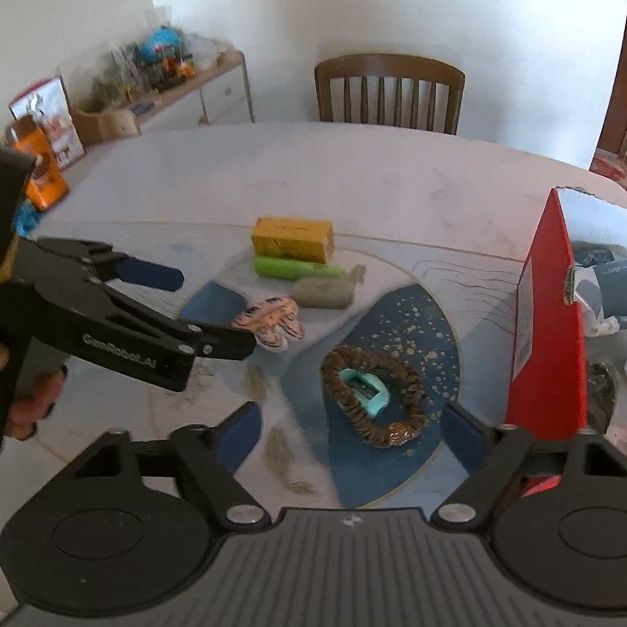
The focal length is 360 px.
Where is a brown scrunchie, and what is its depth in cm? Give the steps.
Pixel: (345, 398)
Edges: (340, 345), (416, 437)
Apparent span = sqrt((416 - 340)**2 + (437 - 345)**2) = 119 px
True span ~ 7.5 cm
Distance = focal length * true span / apparent span = 360 * 7.5 / 119 = 22.7 cm
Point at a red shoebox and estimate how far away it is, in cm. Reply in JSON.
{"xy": [543, 328], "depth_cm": 19.6}
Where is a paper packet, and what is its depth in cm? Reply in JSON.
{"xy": [611, 297], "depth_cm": 21.5}
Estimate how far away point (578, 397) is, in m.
0.125
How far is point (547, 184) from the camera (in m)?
0.422
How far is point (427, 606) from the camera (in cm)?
3.5
